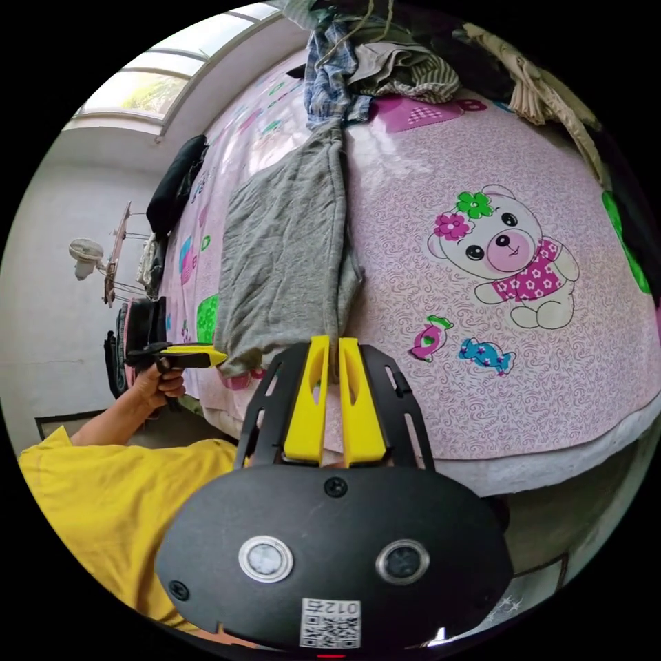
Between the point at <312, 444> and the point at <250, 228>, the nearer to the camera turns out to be the point at <312, 444>.
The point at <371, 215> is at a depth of 181 millimeters.
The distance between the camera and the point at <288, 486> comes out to 43 millimeters.
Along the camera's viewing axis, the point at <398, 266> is 168 millimeters out.
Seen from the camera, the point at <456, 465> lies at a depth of 135 millimeters.
